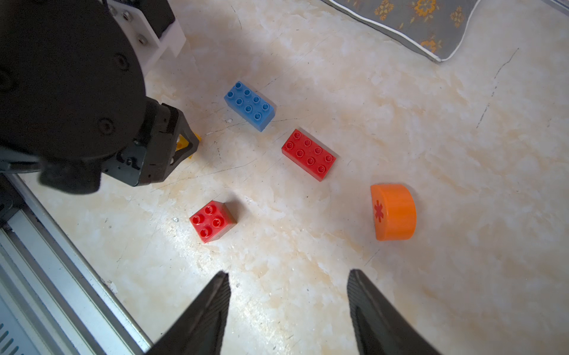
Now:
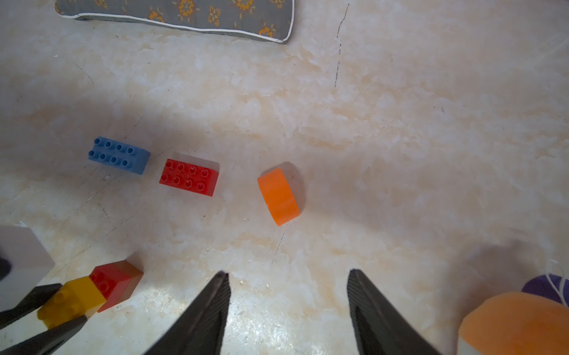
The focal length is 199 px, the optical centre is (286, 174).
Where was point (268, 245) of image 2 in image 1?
[361, 254]
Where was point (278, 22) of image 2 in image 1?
[447, 40]
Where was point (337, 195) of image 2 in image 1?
[446, 238]
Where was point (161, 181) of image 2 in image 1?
[284, 147]
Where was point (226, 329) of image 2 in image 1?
[297, 312]
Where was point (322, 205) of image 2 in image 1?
[427, 240]
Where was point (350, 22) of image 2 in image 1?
[514, 68]
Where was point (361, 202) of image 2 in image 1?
[468, 255]
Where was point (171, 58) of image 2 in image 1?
[319, 33]
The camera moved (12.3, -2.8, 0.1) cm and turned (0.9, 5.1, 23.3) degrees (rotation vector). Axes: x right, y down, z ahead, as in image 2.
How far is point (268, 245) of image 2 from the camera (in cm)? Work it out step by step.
Same point in image 1: (361, 254)
Lens distortion: small, but non-square pixels can throw off triangulation
Depth ≈ 25.4 cm
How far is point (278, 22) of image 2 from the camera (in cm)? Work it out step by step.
Same point in image 1: (447, 40)
Lens distortion: small, but non-square pixels can throw off triangulation
Depth ≈ 28.8 cm
